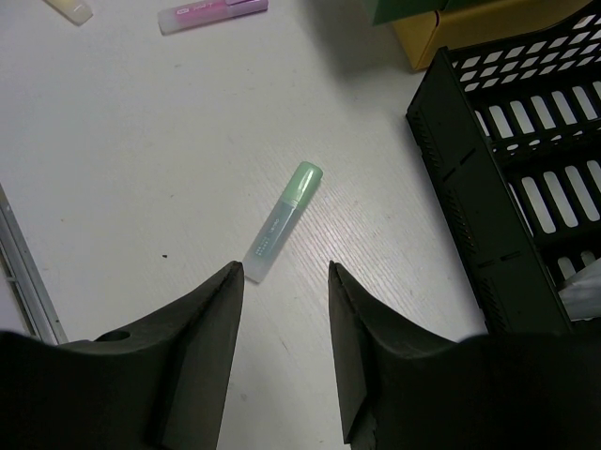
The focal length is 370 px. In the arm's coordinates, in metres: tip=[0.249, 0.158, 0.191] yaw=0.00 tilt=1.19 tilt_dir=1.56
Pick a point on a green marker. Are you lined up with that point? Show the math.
Green marker: pixel (303, 185)
Going straight down, the gripper lands at: (286, 310)
Gap right in the picture ≈ 0.014 m
Gap up in the picture ≈ 0.111 m
Picture right, in the arm's axes = (cos(yaw), sin(yaw)) = (cos(0.00), sin(0.00)) = (1.000, 0.000)
Picture up, in the arm's axes = (-sin(yaw), cos(yaw)) = (0.000, 1.000)
Move = gap right × picture right + gap up × picture up = 0.014 × (1.000, 0.000) + 0.111 × (0.000, 1.000) = (0.014, 0.111) m
Goal = tip + move = (0.249, 0.158) + (0.014, 0.111) = (0.263, 0.269) m
Length of the move = √(0.014² + 0.111²) = 0.112 m
Lined up (within 0.02 m)? 0.112 ≥ 0.02, so no
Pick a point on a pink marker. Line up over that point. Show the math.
Pink marker: pixel (174, 19)
Going straight down, the gripper lands at: (286, 310)
Gap right in the picture ≈ -0.125 m
Gap up in the picture ≈ 0.301 m
Picture right, in the arm's axes = (cos(yaw), sin(yaw)) = (cos(0.00), sin(0.00)) = (1.000, 0.000)
Picture up, in the arm's axes = (-sin(yaw), cos(yaw)) = (0.000, 1.000)
Move = gap right × picture right + gap up × picture up = -0.125 × (1.000, 0.000) + 0.301 × (0.000, 1.000) = (-0.125, 0.301) m
Goal = tip + move = (0.249, 0.158) + (-0.125, 0.301) = (0.124, 0.459) m
Length of the move = √((-0.125)² + 0.301²) = 0.326 m
Lined up before moving (within 0.02 m)? 0.326 ≥ 0.02, so no
